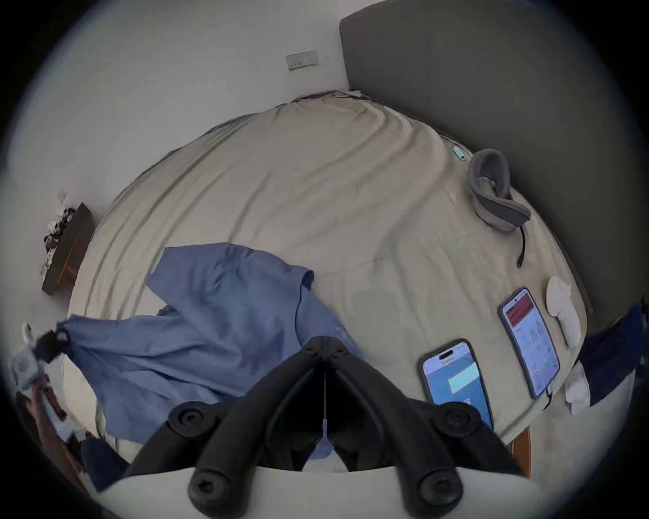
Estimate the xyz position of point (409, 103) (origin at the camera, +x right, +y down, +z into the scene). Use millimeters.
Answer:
(307, -563, 497)

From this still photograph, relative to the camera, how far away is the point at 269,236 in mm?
313

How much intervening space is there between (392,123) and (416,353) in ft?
2.146

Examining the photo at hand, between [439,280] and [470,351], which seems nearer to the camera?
[470,351]

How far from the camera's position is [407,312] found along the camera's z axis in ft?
0.713

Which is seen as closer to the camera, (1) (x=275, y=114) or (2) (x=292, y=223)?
(2) (x=292, y=223)

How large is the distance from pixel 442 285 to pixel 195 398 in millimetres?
364

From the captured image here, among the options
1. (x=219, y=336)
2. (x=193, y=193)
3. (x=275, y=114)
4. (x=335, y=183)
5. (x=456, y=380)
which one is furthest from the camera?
(x=275, y=114)

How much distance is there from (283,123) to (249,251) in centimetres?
62.2

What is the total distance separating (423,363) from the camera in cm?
18.3

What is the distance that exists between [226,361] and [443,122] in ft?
2.473

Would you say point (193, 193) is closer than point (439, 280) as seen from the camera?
No

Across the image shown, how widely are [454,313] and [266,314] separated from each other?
0.795ft

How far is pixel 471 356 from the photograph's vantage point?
170 millimetres

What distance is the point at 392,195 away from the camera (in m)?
0.324

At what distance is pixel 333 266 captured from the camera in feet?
0.877

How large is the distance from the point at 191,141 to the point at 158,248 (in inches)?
38.88

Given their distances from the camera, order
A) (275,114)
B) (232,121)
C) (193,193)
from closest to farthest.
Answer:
1. (193,193)
2. (275,114)
3. (232,121)

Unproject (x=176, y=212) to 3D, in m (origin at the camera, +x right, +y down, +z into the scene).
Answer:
(-0.408, -0.131, 0.419)

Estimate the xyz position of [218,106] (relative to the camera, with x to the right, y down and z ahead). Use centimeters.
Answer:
(-61.7, -89.5, 77.5)

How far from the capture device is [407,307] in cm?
22.1

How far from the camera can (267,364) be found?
0.206 metres

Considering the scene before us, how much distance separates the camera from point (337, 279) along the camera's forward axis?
255 mm
